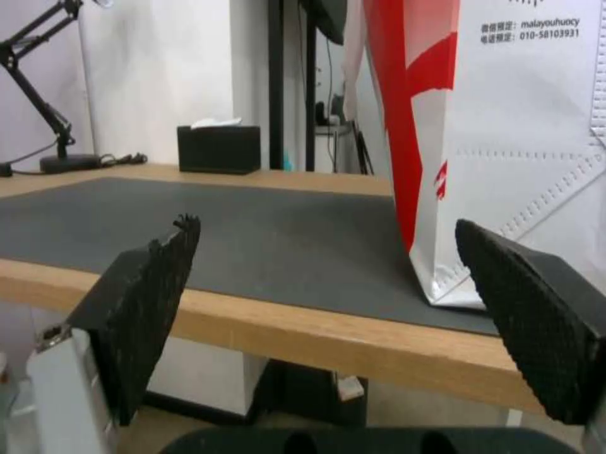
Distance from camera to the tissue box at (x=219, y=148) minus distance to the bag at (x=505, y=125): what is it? Along the viewing axis, the tissue box at (x=219, y=148) lies beyond the bag at (x=505, y=125) by 59.4 centimetres.
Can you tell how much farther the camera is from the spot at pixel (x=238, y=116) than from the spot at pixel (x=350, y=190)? The spot at pixel (x=238, y=116) is more remote from the camera than the spot at pixel (x=350, y=190) by 31.6 centimetres.
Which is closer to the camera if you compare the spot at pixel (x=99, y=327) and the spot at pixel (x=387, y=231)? Between the spot at pixel (x=99, y=327) and the spot at pixel (x=387, y=231), the one more in the foreground is the spot at pixel (x=99, y=327).
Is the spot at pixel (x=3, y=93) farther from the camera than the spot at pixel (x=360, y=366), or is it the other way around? For the spot at pixel (x=3, y=93) versus the spot at pixel (x=360, y=366), the deeper object is the spot at pixel (x=3, y=93).
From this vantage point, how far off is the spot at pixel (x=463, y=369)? The depth of the spot at pixel (x=463, y=369) is 22.4 centimetres.
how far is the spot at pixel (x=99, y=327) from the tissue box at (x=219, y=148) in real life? The tissue box at (x=219, y=148) and the spot at pixel (x=99, y=327) sit about 80.0 centimetres from each other.
